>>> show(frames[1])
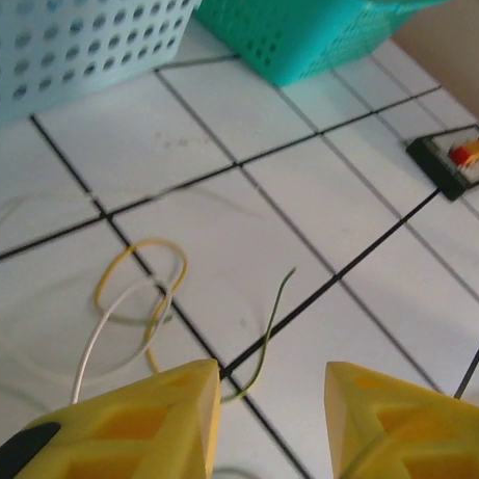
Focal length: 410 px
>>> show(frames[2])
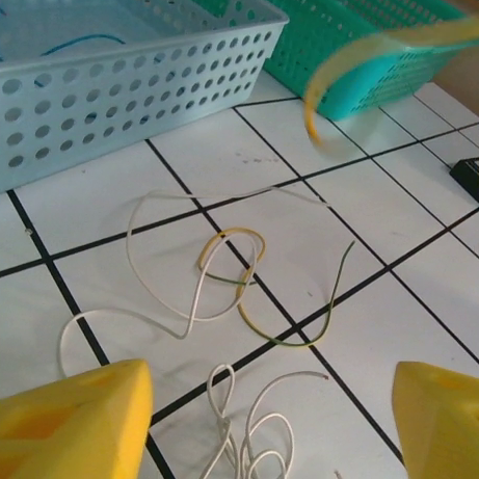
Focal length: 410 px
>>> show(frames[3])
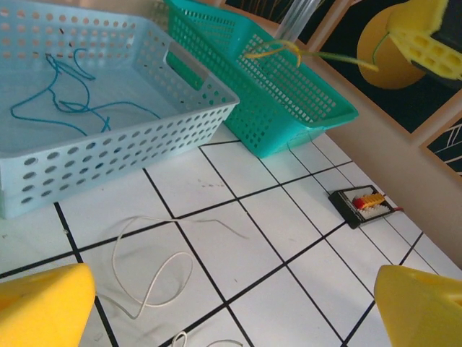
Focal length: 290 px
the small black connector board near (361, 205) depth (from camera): 0.477 metres.
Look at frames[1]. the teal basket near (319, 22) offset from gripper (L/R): Right 0.035 metres.
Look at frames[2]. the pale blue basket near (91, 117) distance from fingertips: 0.209 metres.
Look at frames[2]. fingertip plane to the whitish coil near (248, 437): 0.058 metres.
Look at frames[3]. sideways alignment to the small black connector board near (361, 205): Right 0.217 metres.
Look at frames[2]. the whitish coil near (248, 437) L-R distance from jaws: Left 0.010 metres.
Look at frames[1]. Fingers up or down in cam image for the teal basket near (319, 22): Up.
